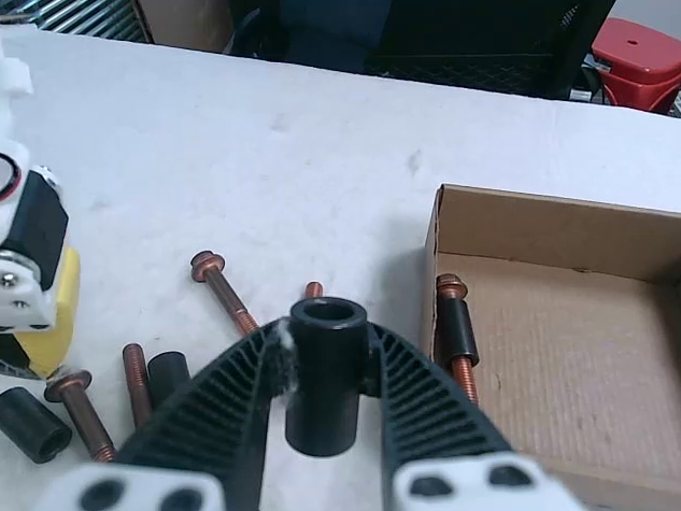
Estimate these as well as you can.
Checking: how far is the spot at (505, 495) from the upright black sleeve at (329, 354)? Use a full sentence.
The spot at (505, 495) and the upright black sleeve at (329, 354) are 5.3 centimeters apart.
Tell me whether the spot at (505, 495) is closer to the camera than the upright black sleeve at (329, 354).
Yes
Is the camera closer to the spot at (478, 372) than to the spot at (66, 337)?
No
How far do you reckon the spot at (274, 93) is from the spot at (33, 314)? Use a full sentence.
The distance from the spot at (274, 93) to the spot at (33, 314) is 31.9 centimeters.
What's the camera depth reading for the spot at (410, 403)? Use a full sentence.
The spot at (410, 403) appears at a camera distance of 9.7 centimeters.
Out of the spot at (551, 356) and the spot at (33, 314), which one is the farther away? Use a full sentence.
Comparing the spot at (551, 356) with the spot at (33, 314), the object at greater depth is the spot at (551, 356).
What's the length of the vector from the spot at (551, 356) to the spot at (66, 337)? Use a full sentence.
The segment joining the spot at (551, 356) and the spot at (66, 337) has a length of 22.8 centimeters.
